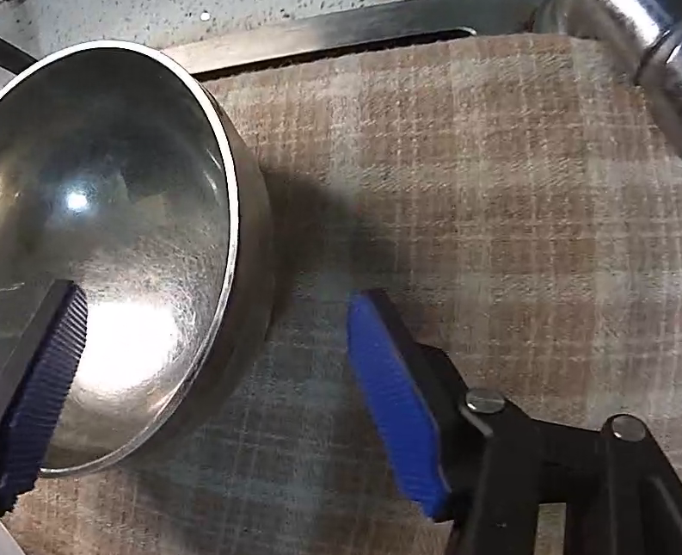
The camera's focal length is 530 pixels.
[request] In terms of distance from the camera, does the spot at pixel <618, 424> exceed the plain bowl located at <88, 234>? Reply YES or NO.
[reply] NO
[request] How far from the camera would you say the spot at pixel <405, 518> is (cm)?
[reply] The spot at pixel <405, 518> sits about 17.5 cm away.
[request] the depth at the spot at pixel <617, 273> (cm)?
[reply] Roughly 16.3 cm from the viewpoint.
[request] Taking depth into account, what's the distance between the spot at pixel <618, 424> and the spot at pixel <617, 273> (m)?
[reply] They're about 0.095 m apart.
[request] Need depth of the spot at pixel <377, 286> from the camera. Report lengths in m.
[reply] Approximately 0.187 m.
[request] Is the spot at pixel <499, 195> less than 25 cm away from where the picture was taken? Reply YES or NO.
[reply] YES
